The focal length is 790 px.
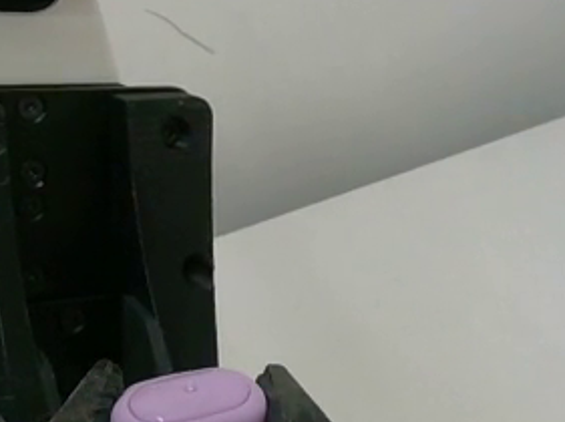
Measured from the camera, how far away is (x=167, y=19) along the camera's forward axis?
71.5 centimetres

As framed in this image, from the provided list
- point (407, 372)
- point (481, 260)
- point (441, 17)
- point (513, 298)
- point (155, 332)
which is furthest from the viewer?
point (441, 17)

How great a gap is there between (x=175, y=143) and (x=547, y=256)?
1.690ft

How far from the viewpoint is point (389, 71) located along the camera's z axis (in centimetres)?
82.1

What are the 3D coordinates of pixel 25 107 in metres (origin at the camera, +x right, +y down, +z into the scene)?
(-0.057, -0.023, 0.172)

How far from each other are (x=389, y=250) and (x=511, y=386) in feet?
0.571

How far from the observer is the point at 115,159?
0.601 feet

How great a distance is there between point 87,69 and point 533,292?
491mm

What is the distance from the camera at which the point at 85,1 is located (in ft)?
0.620

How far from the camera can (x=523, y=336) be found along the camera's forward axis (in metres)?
0.573

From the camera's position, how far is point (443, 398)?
1.763 feet

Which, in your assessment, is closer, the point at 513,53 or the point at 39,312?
the point at 39,312

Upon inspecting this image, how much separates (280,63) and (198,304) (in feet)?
2.039

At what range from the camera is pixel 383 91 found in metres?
0.832

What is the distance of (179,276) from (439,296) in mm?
468

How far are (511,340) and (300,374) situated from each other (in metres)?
0.150

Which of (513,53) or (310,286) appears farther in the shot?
(513,53)

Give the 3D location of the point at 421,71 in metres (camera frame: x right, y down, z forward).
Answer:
(0.139, -0.141, 0.835)

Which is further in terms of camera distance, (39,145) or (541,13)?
(541,13)

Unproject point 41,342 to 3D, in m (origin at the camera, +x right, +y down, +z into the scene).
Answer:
(-0.058, 0.032, 0.185)

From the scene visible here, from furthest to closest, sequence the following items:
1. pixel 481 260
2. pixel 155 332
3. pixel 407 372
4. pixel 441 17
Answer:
pixel 441 17 > pixel 481 260 > pixel 407 372 > pixel 155 332

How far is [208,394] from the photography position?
0.114 metres

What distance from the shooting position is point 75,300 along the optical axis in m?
0.187
